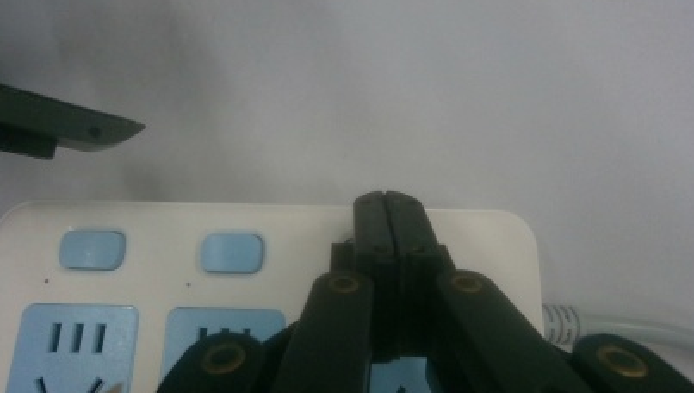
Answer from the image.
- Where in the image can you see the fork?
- no fork in view
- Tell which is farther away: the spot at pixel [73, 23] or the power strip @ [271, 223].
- the spot at pixel [73, 23]
